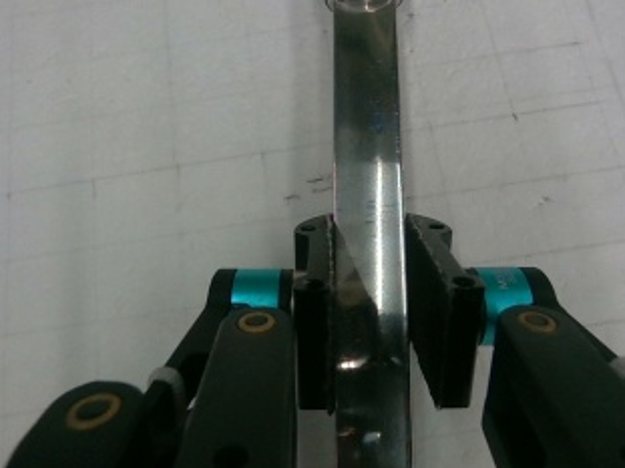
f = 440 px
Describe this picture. A black gripper with teal bands has its two jaws on either side of a long, shiny strip of metal, above a white surface marked with faint lines.
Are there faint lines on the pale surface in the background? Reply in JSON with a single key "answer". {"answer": "yes"}
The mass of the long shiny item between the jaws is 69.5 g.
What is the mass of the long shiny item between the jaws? Its mass is 69.5 g.
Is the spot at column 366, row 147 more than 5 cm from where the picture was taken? Yes
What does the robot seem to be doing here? The gripper seems to be grasping or about to grasp a long shiny metal object.
